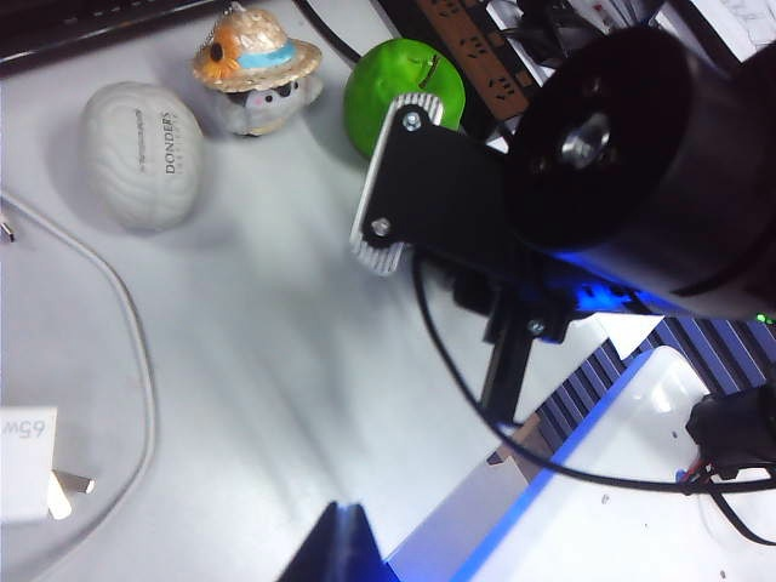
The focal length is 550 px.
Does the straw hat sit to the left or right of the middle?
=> Left
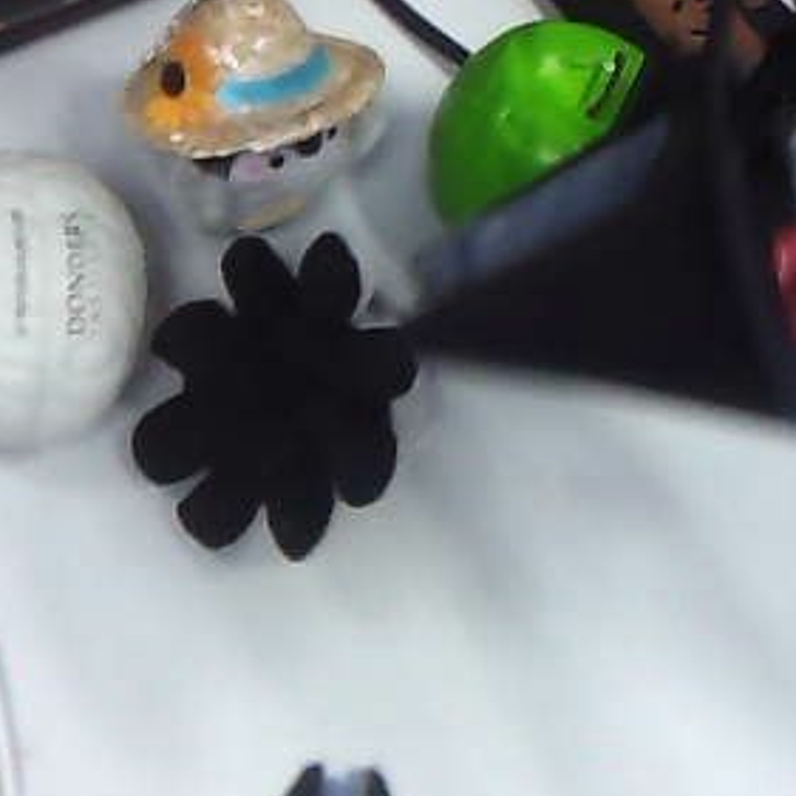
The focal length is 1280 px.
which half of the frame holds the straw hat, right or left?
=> Left
